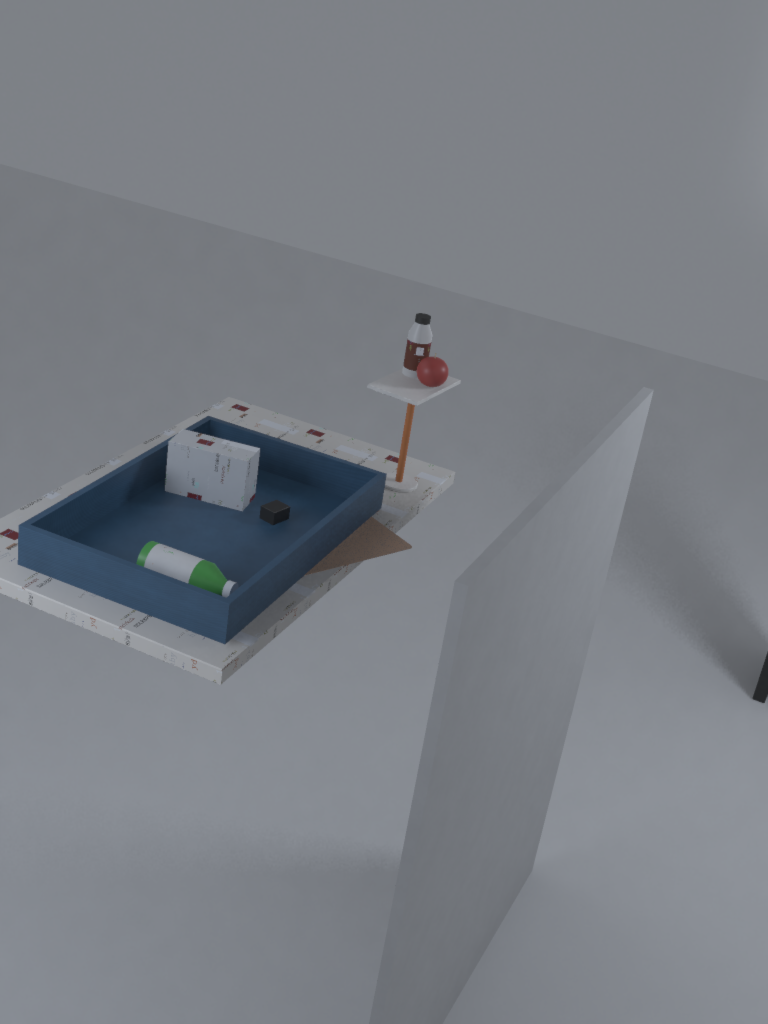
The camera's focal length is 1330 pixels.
Determine the distance from the spot at (119, 600) to the bottle at (417, 344). No need to be exact.
roughly 3 ft
Which one's nearer, the spot at (718, 705) or the box at (212, 469)?
the box at (212, 469)
camera to the bottle at (417, 344) longer than camera to the spot at (66, 474)? Answer yes or no.
no
